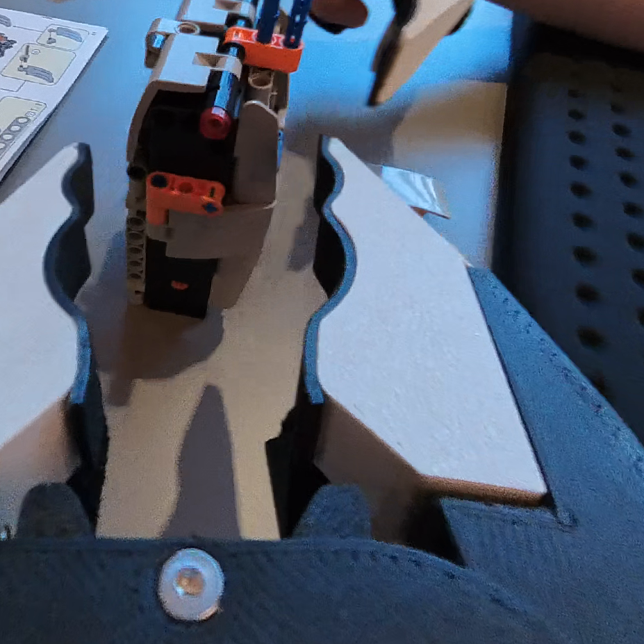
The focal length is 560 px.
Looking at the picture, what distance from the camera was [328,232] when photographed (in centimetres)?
10.5

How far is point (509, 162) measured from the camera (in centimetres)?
31.5

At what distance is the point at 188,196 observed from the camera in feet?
0.508

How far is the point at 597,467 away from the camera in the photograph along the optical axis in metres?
0.076

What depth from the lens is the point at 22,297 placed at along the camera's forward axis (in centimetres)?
8.0

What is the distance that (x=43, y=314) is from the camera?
78 millimetres

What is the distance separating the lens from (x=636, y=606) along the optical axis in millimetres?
66

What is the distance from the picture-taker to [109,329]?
21.4 centimetres
